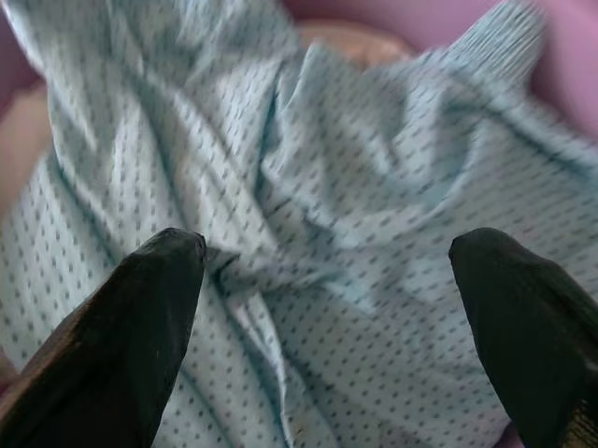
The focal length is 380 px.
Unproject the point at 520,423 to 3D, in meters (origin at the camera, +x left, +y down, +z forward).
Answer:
(-0.044, 0.040, 0.075)

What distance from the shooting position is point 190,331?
97 millimetres

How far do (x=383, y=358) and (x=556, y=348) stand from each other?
0.09 m

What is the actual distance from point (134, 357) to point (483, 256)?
0.247 ft

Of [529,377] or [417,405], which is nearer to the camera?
[529,377]

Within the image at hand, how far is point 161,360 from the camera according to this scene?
3.05 inches

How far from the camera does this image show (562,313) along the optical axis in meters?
0.06

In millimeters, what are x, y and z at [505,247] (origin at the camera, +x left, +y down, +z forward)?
(-45, 6, 82)

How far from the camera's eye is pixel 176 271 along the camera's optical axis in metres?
0.08

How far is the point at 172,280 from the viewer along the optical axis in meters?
0.08

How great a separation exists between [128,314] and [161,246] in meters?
0.02

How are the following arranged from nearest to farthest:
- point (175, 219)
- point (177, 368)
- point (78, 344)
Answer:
1. point (78, 344)
2. point (177, 368)
3. point (175, 219)

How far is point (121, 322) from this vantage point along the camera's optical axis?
0.06 m

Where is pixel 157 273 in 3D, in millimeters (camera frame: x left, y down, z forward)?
(28, 11, 75)

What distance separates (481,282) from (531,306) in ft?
0.06

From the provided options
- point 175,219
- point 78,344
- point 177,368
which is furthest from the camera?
point 175,219

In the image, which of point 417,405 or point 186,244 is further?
point 417,405

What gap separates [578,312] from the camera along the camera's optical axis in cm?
6.2

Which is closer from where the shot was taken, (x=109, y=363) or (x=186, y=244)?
(x=109, y=363)

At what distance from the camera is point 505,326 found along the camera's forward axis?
3.10 inches

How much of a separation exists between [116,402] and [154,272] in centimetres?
2.3

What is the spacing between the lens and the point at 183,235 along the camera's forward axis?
0.311ft

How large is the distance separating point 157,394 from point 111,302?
26 mm
